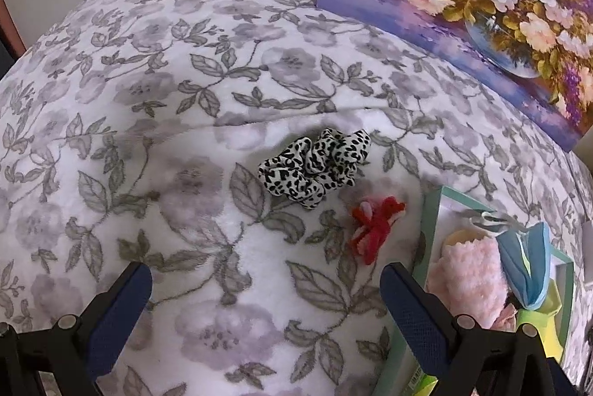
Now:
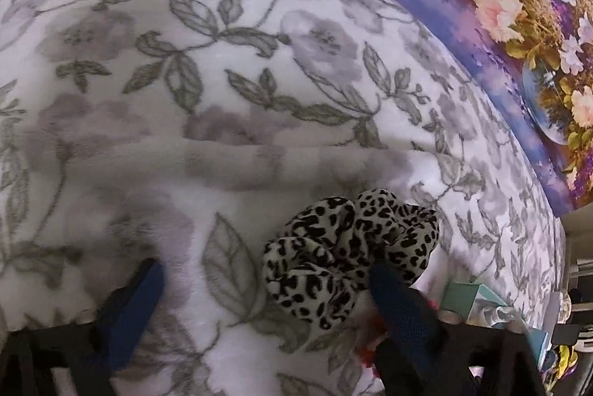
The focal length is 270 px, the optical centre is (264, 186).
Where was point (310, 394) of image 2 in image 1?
[315, 281]
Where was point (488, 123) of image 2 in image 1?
[450, 83]
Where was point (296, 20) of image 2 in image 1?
[271, 55]
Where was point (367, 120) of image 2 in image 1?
[326, 101]
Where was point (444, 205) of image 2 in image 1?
[405, 143]
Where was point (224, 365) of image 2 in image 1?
[248, 253]
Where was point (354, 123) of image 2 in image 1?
[317, 104]
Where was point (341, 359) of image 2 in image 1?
[336, 252]
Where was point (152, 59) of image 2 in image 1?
[189, 94]
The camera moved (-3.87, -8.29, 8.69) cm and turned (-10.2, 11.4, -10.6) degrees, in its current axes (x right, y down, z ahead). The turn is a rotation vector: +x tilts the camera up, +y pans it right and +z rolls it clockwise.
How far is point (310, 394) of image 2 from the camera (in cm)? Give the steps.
Match in image 1: (315, 281)
Lens distortion: too large to triangulate
Depth by eye ≈ 12.2 cm
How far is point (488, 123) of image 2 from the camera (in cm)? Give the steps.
Match in image 1: (450, 83)
Lens distortion: too large to triangulate
Depth by eye ≈ 23.9 cm
